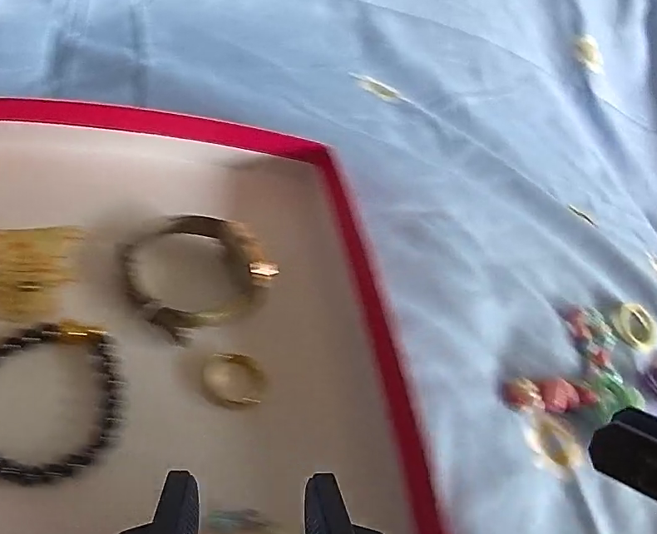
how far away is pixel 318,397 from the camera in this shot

8.0 in

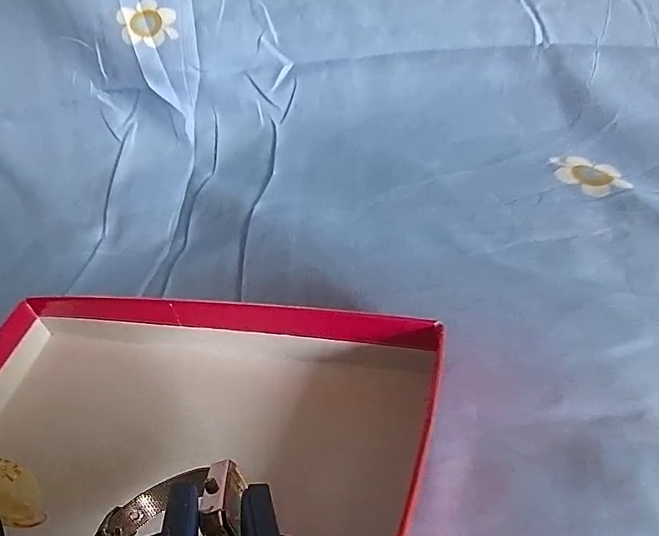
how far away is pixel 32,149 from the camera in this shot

15.5 in

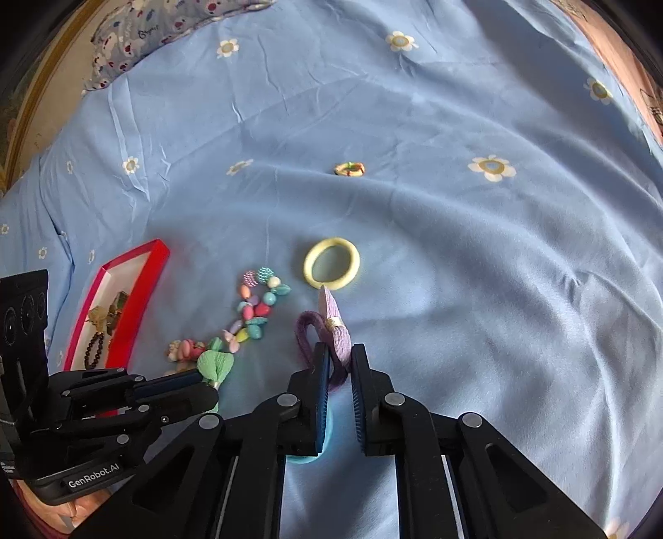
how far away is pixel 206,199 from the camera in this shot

12.3 in

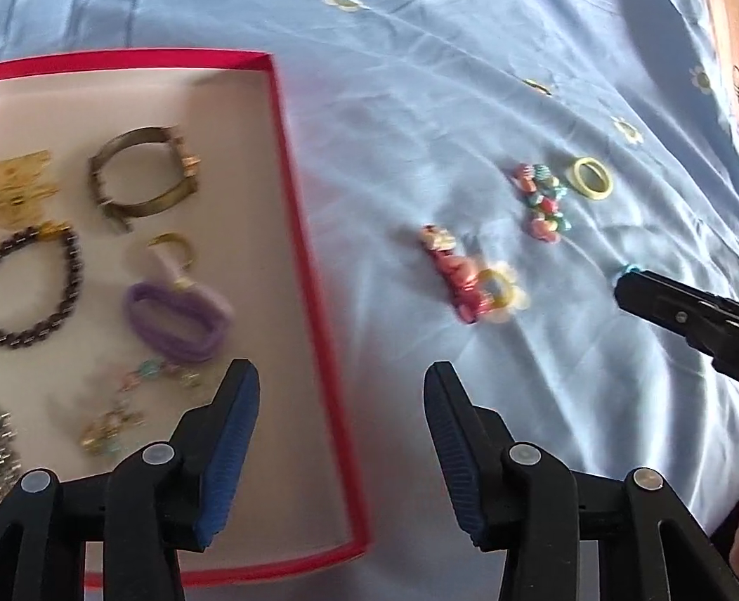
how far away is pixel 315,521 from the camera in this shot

6.0 in

